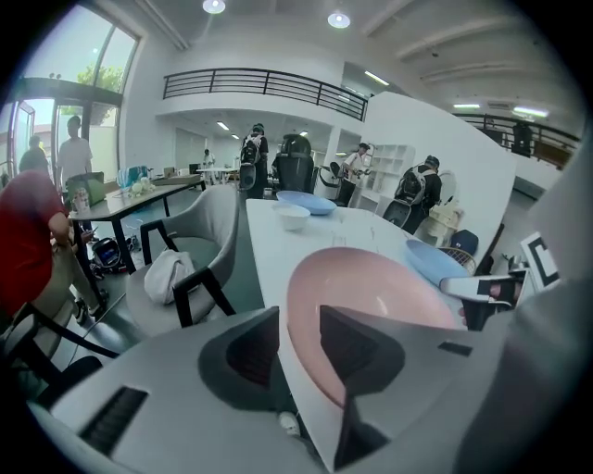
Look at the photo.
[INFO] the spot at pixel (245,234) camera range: 1755 millimetres.
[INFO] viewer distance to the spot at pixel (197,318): 361 millimetres.
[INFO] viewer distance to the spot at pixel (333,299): 155 millimetres.
